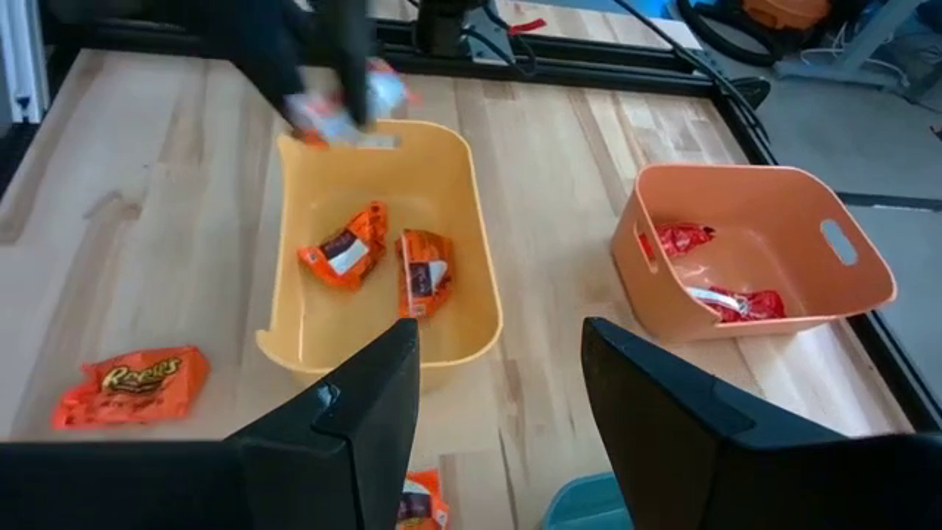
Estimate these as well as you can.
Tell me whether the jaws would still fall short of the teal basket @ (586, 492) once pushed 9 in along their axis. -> no
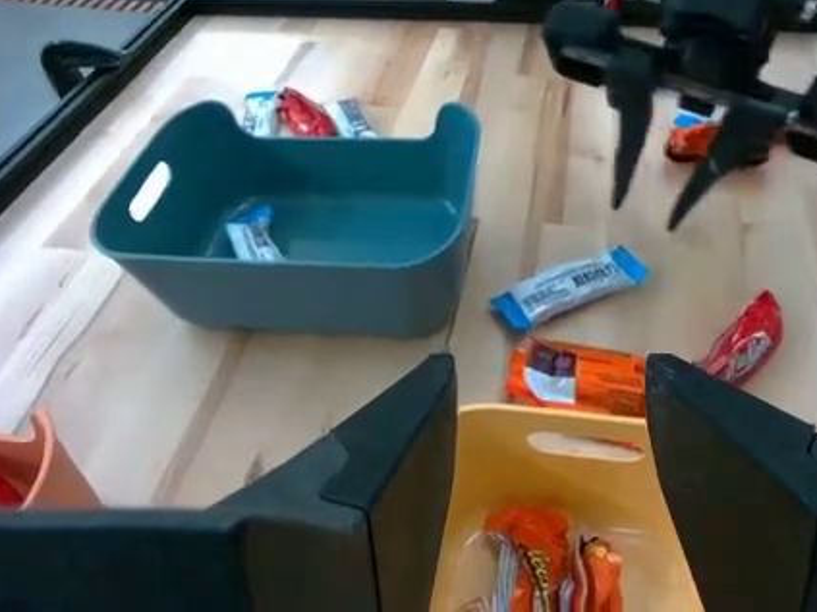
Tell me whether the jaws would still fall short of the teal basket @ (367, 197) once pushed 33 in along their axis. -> no
